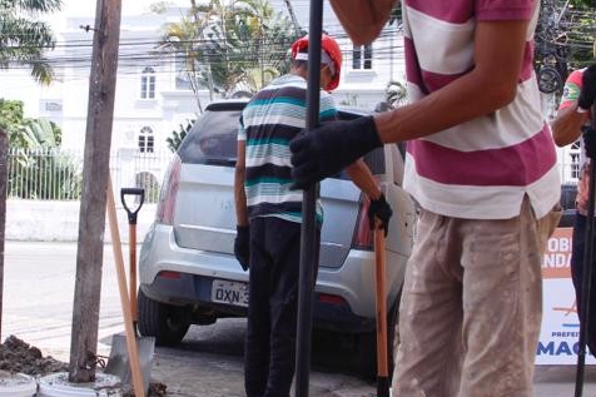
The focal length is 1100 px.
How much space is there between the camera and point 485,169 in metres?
2.76

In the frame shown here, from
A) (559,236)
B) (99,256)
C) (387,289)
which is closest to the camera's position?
(99,256)

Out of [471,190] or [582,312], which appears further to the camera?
[582,312]

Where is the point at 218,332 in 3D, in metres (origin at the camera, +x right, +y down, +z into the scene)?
(-0.67, 1.12, 9.24)

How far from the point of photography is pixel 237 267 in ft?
23.2

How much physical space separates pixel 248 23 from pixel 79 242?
1276 inches

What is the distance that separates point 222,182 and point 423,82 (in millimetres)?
4425

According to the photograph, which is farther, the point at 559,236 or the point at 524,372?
the point at 559,236

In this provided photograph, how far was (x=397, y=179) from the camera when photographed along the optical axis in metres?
7.71

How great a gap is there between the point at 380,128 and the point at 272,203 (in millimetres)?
2938

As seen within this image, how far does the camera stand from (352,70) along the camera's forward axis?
4673 cm

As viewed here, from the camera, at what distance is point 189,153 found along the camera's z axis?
742 cm

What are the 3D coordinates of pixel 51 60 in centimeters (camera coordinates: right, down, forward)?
(-919, -514, 4043)

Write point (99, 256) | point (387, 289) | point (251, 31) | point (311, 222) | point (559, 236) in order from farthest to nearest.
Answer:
1. point (251, 31)
2. point (559, 236)
3. point (387, 289)
4. point (99, 256)
5. point (311, 222)

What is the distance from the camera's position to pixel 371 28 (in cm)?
309

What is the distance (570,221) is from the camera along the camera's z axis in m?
9.39

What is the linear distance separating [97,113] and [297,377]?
8.52ft

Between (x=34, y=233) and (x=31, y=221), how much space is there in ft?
1.03

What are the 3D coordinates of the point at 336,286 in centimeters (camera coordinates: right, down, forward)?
(23, 54, 686)

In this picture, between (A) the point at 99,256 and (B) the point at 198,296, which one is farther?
(B) the point at 198,296

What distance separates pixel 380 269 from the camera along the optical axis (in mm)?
6316

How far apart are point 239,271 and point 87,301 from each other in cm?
226

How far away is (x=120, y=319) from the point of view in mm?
10407
